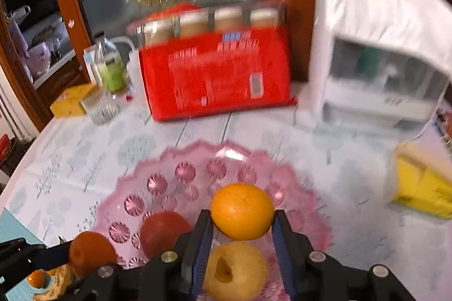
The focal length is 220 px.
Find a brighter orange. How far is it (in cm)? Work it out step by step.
Position in the image: (242, 211)
Endpoints: (210, 212), (274, 212)
Span in pixels = 274 − 210 = 64 px
True span ≈ 3.3 cm
Depth = focal length × true span / span in pixels = 220 × 3.3 / 64 = 11.3 cm
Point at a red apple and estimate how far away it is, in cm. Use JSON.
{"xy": [164, 232], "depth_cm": 21.5}
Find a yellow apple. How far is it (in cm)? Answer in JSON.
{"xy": [236, 273], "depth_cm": 18.3}
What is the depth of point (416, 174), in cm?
24.3
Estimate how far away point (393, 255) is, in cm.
22.7
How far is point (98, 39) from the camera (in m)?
0.403
